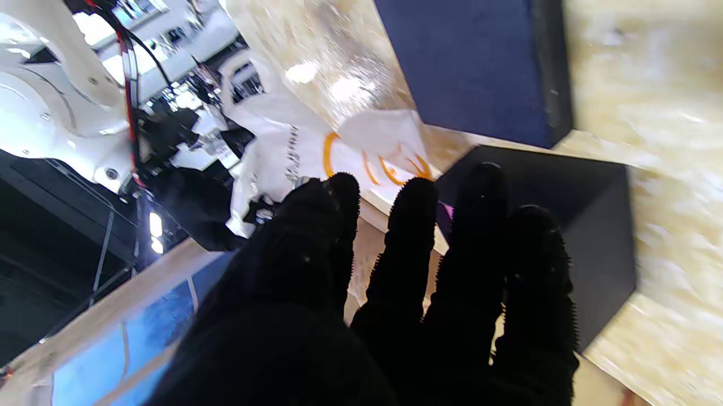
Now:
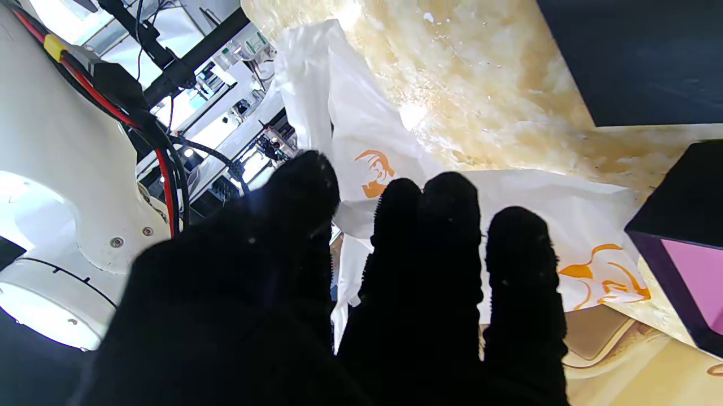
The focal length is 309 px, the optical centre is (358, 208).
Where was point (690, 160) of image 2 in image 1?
[466, 157]
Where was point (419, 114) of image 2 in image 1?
[333, 88]
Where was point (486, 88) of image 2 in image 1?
[373, 79]
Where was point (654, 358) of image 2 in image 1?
hidden
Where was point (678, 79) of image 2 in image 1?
[449, 103]
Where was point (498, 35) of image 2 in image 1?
[377, 42]
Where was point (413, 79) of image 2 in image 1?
[327, 57]
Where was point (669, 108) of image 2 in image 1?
[448, 120]
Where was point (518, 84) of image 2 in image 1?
[391, 82]
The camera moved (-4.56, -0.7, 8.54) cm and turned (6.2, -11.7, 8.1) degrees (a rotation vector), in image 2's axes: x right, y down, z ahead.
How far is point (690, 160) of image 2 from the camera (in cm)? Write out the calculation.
In image 1: (466, 157)
Lens distortion: too large to triangulate
Depth by eye ≈ 17.8 cm
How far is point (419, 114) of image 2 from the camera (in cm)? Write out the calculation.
In image 1: (333, 88)
Lens distortion: small
With the camera's turn undone = (333, 88) rotated by (-6.2, 11.7, -8.1) degrees = (382, 125)
Shift in x = 382 − 419 = -37 px
Pixels from centre = 382 − 358 = 24 px
Depth = (focal length × move right − pixels from centre × move ahead) ÷ shift = (309 × (-4.56) − 24 × 8.54) ÷ (-37) = (-1409.04 − 204.96) ÷ (-37) = -1614 ÷ (-37) = 43.6 cm
